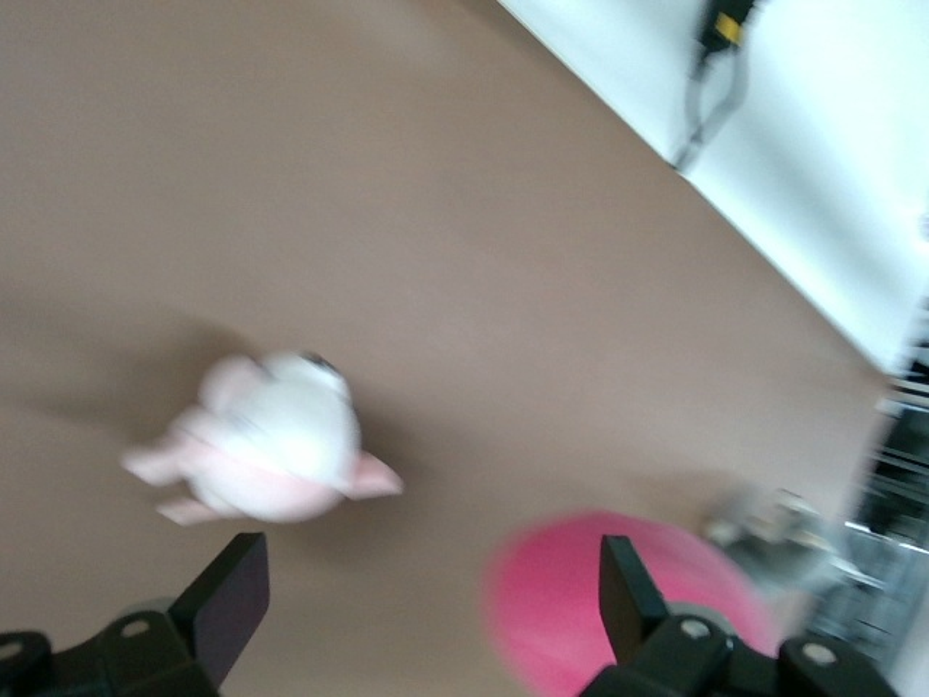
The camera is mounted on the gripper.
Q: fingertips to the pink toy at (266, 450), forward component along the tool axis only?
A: 16.9 cm
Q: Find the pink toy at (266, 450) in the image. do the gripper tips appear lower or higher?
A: lower
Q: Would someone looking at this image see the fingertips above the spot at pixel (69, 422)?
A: no
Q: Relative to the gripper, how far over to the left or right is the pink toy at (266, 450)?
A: 11.1 cm left
